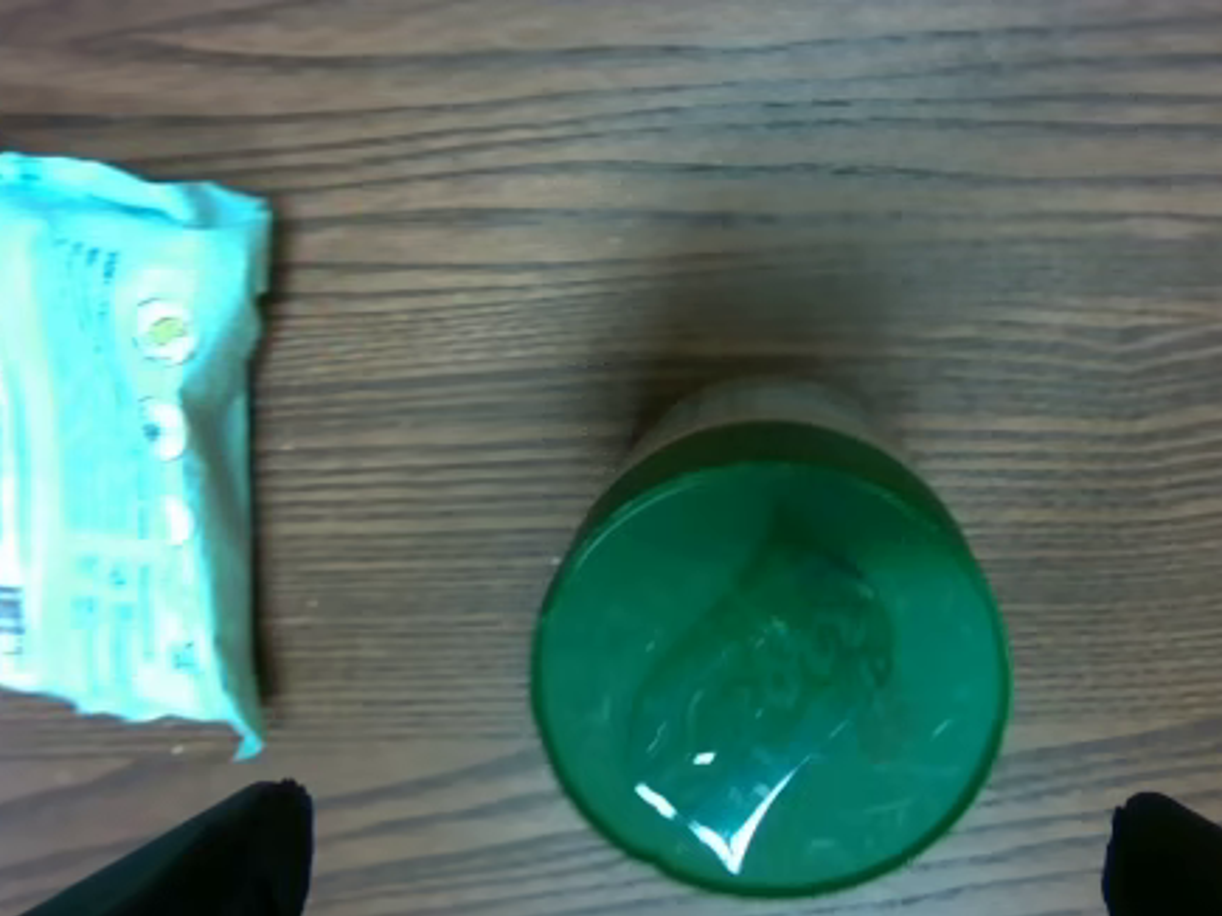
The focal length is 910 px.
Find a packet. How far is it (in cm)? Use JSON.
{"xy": [68, 271], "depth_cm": 17.4}
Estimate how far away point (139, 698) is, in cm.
20.8
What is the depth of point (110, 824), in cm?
23.3
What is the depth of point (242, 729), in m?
0.21
